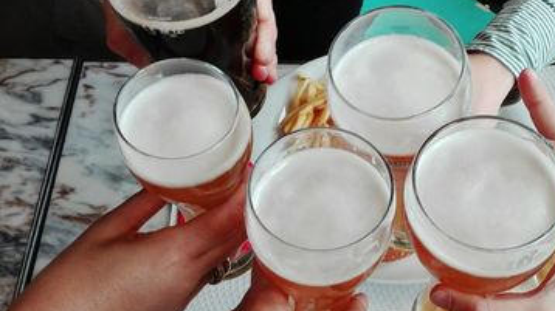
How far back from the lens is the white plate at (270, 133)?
Depth: 94.0 centimeters.

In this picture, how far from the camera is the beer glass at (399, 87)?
It's about 80.8 centimeters away.

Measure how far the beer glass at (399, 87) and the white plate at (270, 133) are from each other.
Approximately 17.3 centimeters.

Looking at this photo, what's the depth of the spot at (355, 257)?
That's 71.8 centimeters.

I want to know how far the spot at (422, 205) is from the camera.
73.5 centimeters or so.

